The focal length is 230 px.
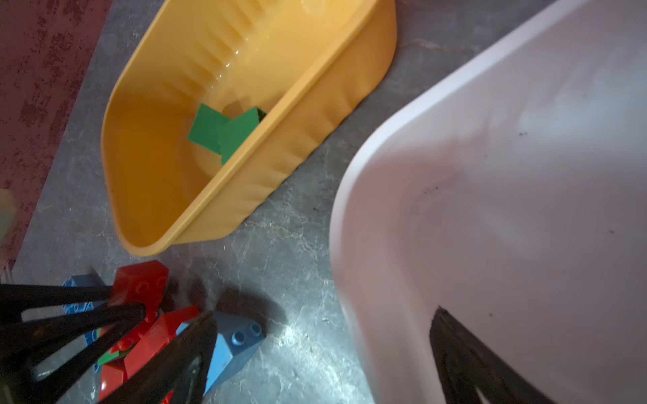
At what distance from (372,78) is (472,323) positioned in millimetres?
138

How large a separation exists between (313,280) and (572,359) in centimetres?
12.9

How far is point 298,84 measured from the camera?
10.6 cm

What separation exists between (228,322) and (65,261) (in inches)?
14.74

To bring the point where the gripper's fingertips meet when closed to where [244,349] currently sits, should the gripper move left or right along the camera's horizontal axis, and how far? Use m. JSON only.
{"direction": "left", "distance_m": 0.049}

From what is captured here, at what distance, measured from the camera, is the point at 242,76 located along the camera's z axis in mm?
221

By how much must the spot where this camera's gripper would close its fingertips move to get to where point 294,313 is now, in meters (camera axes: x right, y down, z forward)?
(-0.017, 0.029, 0.070)

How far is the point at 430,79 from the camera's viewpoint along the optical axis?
144 millimetres

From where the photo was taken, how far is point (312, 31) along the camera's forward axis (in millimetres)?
187

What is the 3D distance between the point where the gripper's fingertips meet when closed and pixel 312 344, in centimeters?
7.5

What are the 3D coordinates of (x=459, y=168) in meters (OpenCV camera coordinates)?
(0.076, -0.014, 0.123)

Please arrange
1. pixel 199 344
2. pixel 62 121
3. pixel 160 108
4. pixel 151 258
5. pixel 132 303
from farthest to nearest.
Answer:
pixel 62 121 → pixel 151 258 → pixel 160 108 → pixel 132 303 → pixel 199 344

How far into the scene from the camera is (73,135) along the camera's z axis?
419 millimetres

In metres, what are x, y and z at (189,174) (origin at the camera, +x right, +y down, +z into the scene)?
(-0.133, -0.021, 0.234)

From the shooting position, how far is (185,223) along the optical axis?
0.430 ft

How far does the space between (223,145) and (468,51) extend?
0.171 m

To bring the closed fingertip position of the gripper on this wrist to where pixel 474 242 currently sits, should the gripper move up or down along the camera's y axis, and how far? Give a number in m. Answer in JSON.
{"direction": "up", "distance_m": 0.028}

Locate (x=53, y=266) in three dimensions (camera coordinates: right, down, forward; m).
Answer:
(-0.438, 0.109, 0.373)

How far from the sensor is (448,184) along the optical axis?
0.414 feet

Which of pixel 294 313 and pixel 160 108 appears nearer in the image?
pixel 294 313

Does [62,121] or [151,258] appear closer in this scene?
[151,258]

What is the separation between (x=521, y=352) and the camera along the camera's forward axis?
103 millimetres

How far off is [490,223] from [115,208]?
0.809ft

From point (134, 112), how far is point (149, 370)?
0.753 feet

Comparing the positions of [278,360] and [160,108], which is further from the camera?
[160,108]

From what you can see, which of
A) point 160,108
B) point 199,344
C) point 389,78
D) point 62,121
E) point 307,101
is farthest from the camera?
point 62,121

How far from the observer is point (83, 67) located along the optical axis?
470 millimetres
